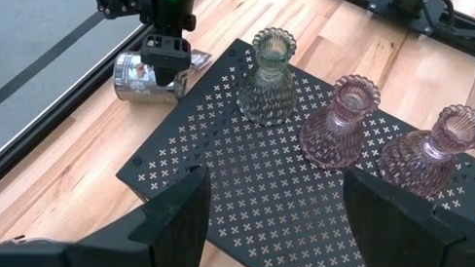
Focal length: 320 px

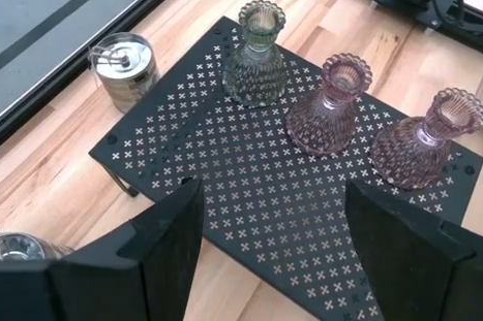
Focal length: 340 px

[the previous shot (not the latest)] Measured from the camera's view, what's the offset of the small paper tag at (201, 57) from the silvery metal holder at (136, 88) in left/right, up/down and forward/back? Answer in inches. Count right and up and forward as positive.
(2.9, 2.5, 3.7)
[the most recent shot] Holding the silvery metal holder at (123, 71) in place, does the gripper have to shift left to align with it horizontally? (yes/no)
yes
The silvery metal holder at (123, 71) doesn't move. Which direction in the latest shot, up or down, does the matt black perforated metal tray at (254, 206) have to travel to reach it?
up
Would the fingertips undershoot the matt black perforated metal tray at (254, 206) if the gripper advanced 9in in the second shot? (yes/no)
no
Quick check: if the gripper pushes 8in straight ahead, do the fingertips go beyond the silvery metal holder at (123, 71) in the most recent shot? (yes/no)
no
